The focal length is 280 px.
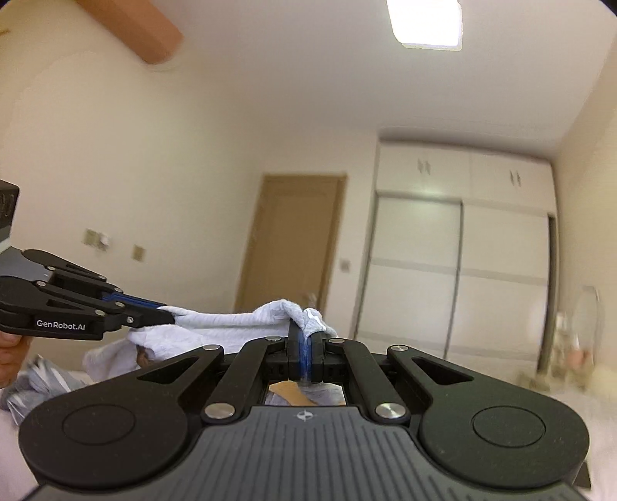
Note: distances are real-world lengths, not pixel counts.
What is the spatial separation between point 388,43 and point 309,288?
2.019 meters

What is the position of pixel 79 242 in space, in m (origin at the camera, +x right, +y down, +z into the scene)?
(-1.248, -0.114, 1.242)

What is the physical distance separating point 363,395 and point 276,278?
235.1 centimetres

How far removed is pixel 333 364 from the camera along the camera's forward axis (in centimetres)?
9.0

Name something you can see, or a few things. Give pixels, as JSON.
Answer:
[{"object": "garment", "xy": [231, 321]}]

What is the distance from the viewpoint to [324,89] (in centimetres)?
214.3

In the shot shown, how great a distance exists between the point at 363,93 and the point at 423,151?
779mm

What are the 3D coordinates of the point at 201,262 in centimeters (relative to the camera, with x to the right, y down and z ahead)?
(-76.0, -0.2, 208.1)

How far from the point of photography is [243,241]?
2498mm

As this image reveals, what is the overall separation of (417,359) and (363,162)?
8.603ft

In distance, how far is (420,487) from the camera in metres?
0.034

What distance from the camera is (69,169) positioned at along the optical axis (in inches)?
44.41

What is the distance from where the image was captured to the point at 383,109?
2208mm

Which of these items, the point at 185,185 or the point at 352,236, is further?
the point at 352,236

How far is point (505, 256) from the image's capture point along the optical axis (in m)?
1.874

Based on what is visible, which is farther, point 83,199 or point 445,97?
point 445,97

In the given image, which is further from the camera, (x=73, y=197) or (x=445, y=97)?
(x=445, y=97)

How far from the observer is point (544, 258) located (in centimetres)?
172.3
